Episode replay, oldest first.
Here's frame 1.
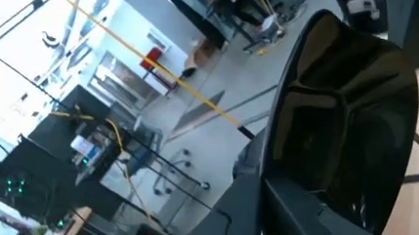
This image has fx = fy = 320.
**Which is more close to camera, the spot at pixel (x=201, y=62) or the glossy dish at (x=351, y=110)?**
the glossy dish at (x=351, y=110)

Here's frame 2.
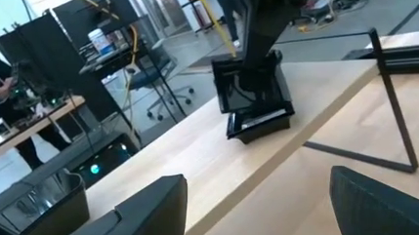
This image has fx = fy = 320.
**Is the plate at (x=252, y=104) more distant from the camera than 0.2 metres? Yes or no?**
yes

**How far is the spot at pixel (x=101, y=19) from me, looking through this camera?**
roughly 2.71 metres

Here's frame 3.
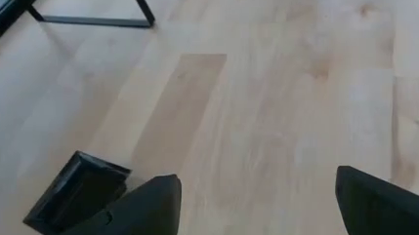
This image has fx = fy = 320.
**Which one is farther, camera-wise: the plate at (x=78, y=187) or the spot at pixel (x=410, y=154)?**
the plate at (x=78, y=187)

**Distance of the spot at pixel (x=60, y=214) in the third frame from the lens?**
roughly 0.23 metres

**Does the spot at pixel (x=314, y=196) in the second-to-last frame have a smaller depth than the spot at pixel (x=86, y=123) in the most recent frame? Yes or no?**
no

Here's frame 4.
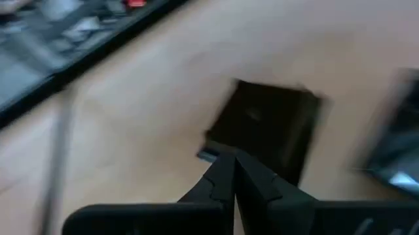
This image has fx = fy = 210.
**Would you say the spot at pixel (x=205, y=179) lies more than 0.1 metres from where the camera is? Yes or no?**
no

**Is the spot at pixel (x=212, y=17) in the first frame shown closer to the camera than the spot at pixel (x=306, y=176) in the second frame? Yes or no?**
no

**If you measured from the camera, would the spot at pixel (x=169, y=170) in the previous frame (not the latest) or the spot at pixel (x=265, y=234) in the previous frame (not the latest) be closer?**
the spot at pixel (x=265, y=234) in the previous frame (not the latest)

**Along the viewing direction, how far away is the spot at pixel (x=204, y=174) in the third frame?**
roughly 0.23 metres

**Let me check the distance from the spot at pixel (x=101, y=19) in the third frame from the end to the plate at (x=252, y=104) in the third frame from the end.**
roughly 2.70 metres

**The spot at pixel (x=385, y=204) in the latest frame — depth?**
roughly 0.03 metres

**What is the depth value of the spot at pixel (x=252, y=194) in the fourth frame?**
roughly 0.07 metres

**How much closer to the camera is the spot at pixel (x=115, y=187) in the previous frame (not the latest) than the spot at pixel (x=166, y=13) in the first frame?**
4.66 metres

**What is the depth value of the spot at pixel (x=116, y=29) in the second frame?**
roughly 2.72 metres

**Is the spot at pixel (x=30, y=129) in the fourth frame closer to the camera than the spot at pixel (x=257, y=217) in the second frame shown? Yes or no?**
yes

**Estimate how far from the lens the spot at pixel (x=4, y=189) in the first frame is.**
roughly 2.63 metres

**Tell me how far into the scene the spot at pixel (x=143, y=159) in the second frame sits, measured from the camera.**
roughly 0.37 metres

